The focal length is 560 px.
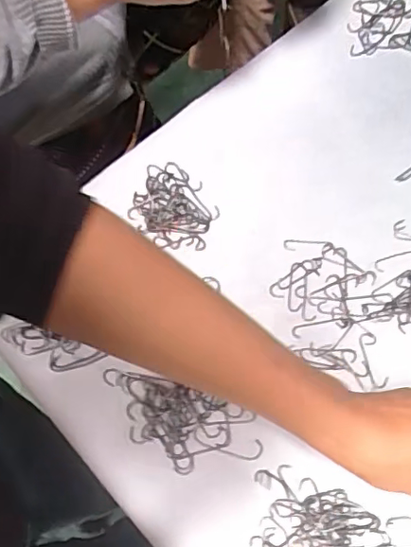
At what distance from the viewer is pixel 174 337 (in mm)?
282

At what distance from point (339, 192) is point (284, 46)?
0.154 m

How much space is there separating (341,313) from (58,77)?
0.350m

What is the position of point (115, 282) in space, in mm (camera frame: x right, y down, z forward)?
(-43, 5, 271)

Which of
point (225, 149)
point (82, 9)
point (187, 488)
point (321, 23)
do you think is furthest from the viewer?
point (321, 23)

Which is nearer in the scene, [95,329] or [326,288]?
[95,329]

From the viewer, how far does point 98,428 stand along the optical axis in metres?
0.408

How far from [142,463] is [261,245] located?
194 millimetres

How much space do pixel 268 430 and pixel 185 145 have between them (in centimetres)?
24.8

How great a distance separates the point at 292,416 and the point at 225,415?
0.384 feet

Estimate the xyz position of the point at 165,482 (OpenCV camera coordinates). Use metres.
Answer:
(-0.030, 0.151, 0.389)

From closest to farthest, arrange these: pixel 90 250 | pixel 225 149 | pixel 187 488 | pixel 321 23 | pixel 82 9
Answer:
pixel 90 250 < pixel 187 488 < pixel 82 9 < pixel 225 149 < pixel 321 23

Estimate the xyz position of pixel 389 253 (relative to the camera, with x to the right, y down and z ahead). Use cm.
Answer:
(14.8, -1.6, 44.4)

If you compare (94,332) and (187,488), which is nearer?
(94,332)

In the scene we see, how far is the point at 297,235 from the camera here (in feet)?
1.496

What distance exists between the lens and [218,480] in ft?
1.271

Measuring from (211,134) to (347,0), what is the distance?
0.187 metres

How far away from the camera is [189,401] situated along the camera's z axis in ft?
1.342

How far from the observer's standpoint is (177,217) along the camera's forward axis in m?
0.469

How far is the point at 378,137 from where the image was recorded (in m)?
0.483

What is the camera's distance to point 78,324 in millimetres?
287

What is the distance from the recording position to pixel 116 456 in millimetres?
400

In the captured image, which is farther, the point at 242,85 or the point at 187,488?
the point at 242,85
